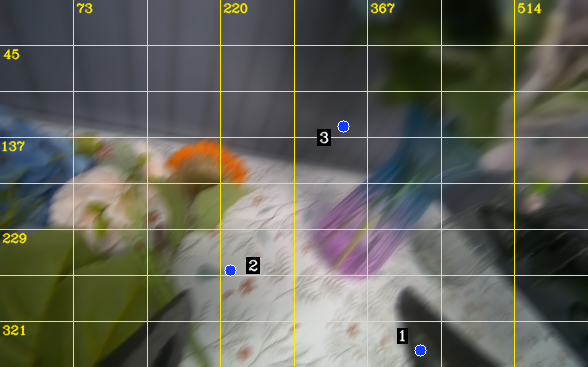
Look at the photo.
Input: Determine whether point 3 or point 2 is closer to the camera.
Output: Point 2
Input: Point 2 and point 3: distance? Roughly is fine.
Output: 38 centimetres
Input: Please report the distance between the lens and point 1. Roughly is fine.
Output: 8 centimetres
